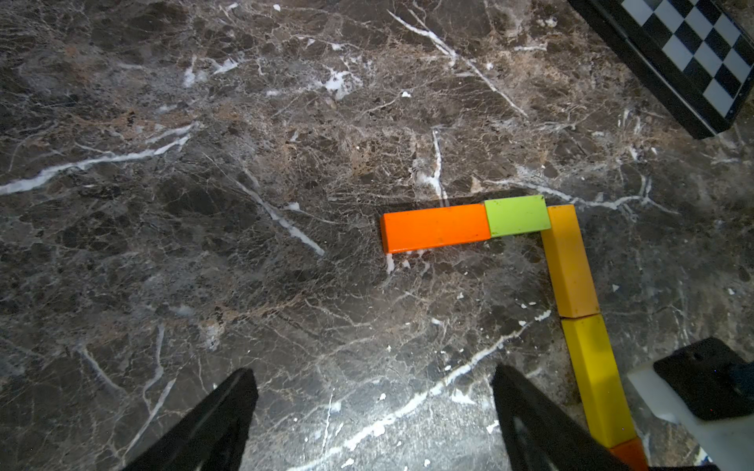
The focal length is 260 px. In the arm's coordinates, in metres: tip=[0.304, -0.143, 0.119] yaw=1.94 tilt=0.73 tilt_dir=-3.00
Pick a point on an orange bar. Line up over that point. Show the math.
Orange bar: at (433, 228)
Spot straight below the gripper: (342, 336)
Gap right in the image ≈ 0.069 m
Gap up in the image ≈ 0.076 m
Image right, in the arm's axes = (cos(yaw), sin(yaw)) = (cos(1.94), sin(1.94)) = (-0.361, 0.933)
Image up, in the arm's axes = (-sin(yaw), cos(yaw)) = (-0.933, -0.361)
Move = gap right · image right + gap up · image up = 0.069 · (-0.361, 0.933) + 0.076 · (-0.933, -0.361) = (-0.096, 0.037) m
Goal = tip + move = (0.304, -0.143) + (-0.096, 0.037) = (0.208, -0.106) m
Length of the move = √((-0.096)² + 0.037²) = 0.103 m
Lined up already (within 0.02 m)? 0.103 ≥ 0.02, so no
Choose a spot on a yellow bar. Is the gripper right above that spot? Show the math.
Yellow bar: at (577, 301)
Spot straight below the gripper: (342, 336)
Gap right in the image ≈ 0.196 m
Gap up in the image ≈ 0.023 m
Image right, in the arm's axes = (cos(yaw), sin(yaw)) = (cos(1.94), sin(1.94)) = (-0.361, 0.933)
Image up, in the arm's axes = (-sin(yaw), cos(yaw)) = (-0.933, -0.361)
Move = gap right · image right + gap up · image up = 0.196 · (-0.361, 0.933) + 0.023 · (-0.933, -0.361) = (-0.092, 0.175) m
Goal = tip + move = (0.304, -0.143) + (-0.092, 0.175) = (0.212, 0.032) m
Length of the move = √((-0.092)² + 0.175²) = 0.198 m
Lined up (within 0.02 m)? 0.198 ≥ 0.02, so no
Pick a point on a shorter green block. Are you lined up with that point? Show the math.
Shorter green block: at (514, 214)
Spot straight below the gripper: (342, 336)
Gap right in the image ≈ 0.143 m
Gap up in the image ≈ 0.090 m
Image right, in the arm's axes = (cos(yaw), sin(yaw)) = (cos(1.94), sin(1.94)) = (-0.361, 0.933)
Image up, in the arm's axes = (-sin(yaw), cos(yaw)) = (-0.933, -0.361)
Move = gap right · image right + gap up · image up = 0.143 · (-0.361, 0.933) + 0.090 · (-0.933, -0.361) = (-0.136, 0.101) m
Goal = tip + move = (0.304, -0.143) + (-0.136, 0.101) = (0.168, -0.042) m
Length of the move = √((-0.136)² + 0.101²) = 0.169 m
Lined up (within 0.02 m)? 0.169 ≥ 0.02, so no
